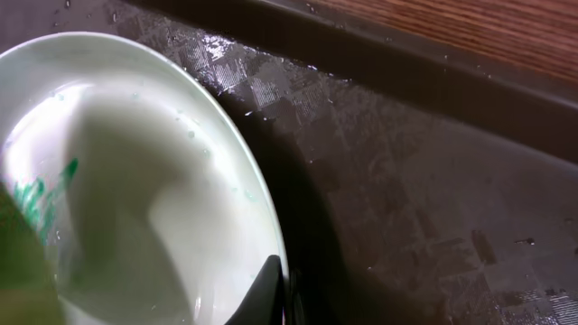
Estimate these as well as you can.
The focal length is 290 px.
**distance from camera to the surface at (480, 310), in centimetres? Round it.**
Its depth is about 9 cm.

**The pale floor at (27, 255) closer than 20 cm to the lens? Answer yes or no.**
There isn't a pale floor in this view.

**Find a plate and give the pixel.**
(136, 181)

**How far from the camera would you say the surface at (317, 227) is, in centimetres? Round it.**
It's 10 cm away.

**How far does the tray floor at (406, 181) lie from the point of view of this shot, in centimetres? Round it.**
10 cm, roughly.

